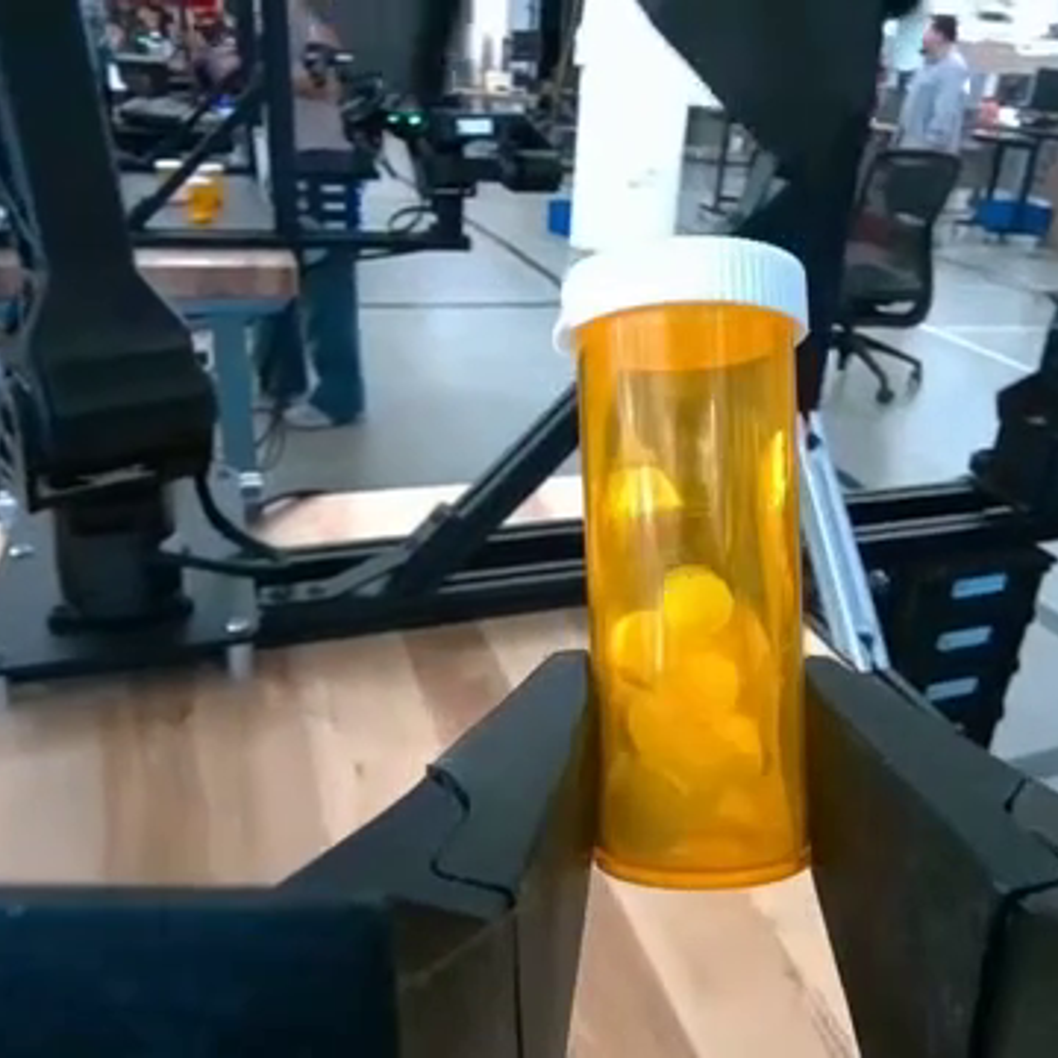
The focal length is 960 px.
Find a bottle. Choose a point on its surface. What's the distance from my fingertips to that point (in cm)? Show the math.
Where the fingertips would meet: pixel (711, 703), depth ≈ 11.0 cm
Bottle: pixel (680, 307), depth ≈ 9.7 cm
Forward = object depth - fingertip depth = 9.7 - 11.0 = -1.3 cm
Right of the fingertips ≈ -0.4 cm
Down from the fingertips ≈ -4.3 cm
Distance = sqrt(forward^2 + right^2 + down^2) = sqrt((-1.3)^2 + (-0.4)^2 + (-4.3)^2) = 4.5 cm
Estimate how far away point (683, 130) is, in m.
5.195
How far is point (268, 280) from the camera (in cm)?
136.5
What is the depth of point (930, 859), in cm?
7.0
